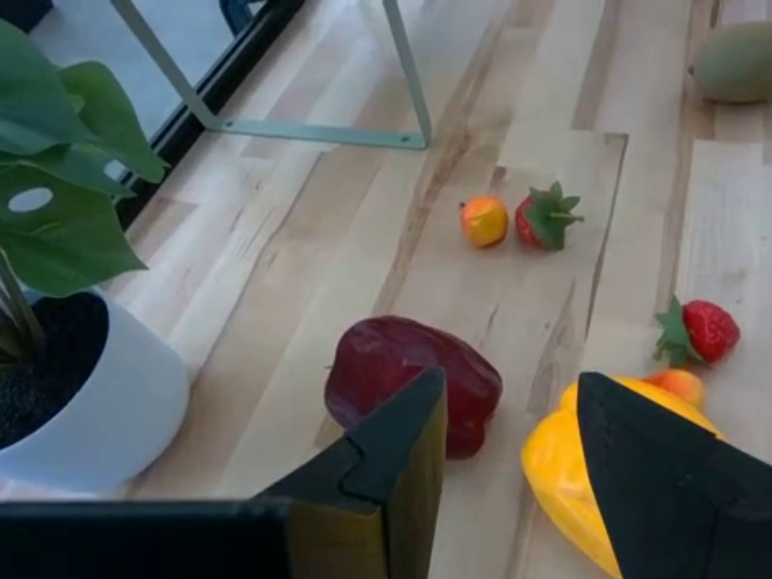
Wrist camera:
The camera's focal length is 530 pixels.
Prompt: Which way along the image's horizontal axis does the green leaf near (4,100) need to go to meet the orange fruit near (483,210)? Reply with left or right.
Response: right

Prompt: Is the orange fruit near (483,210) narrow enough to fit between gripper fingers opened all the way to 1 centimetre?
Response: no

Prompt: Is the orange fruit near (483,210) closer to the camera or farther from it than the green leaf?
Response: farther

